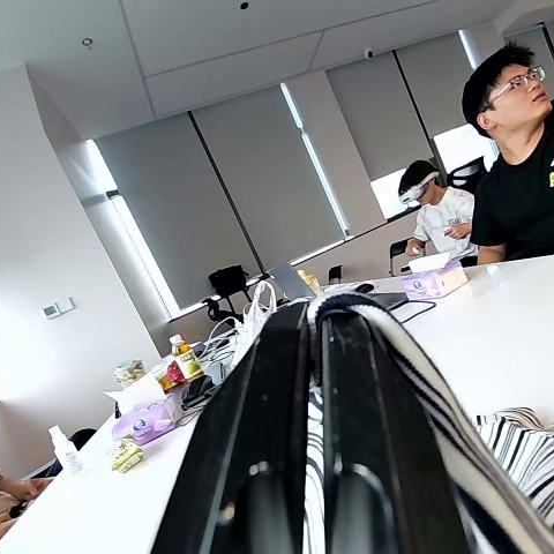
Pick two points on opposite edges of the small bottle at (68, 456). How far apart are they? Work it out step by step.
True span: about 10.9 cm
Edge pixels: (54, 426), (76, 474)
Span in the image = sqrt((76 - 54)^2 + (474 - 426)^2) = 53 px
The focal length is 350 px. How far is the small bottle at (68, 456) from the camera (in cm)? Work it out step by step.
Distance = focal length * true span / span in the image = 350 * 10.9 / 53 = 72.0 cm
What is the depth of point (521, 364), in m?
0.410
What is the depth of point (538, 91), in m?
0.936
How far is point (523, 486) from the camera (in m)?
0.234
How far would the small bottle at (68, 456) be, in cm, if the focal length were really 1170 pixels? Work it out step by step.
Distance = focal length * true span / span in the image = 1170 * 10.9 / 53 = 240.6 cm
